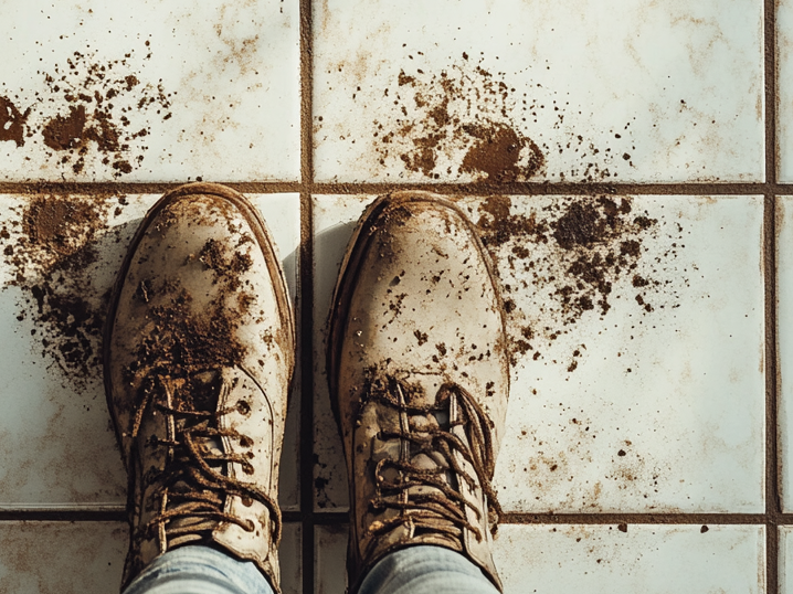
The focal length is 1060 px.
Q1. Roughly how far is the spot at pixel (x=636, y=227) from the ceramic tile @ (x=536, y=29) in the actual scene? I need it in inches. Just the number.
A1. 5.3

Q2. is the muddy boot @ (x=200, y=379) further away than 42 inches from cam
Yes or no?
A2. No.

Q3. Could you work out the distance between the spot at pixel (x=88, y=99) and the muddy boot @ (x=200, y=379)? I need it in inches. Just the number.
A3. 7.1

Q4. does the ceramic tile @ (x=536, y=29) exceed 39 inches in distance from the camera
Yes or no?
A4. No.

Q5. What distance is the spot at pixel (x=88, y=99) from the camera at? I need it in inches. Just the number.
A5. 25.4

Q6. Tell me if the spot at pixel (x=377, y=3) is beyond 60 inches from the camera. Yes or no?
A6. No.

